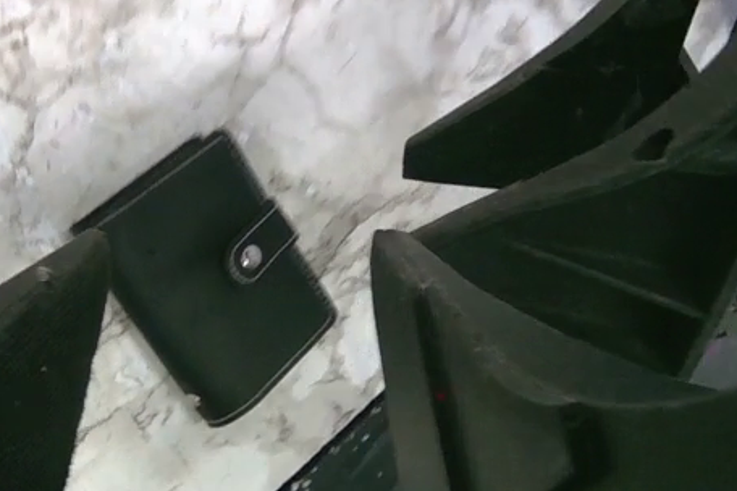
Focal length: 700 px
To fit around the card holder, the fingers should spread 7.9 cm.
The distance between the lens and the card holder is 29.3 cm.
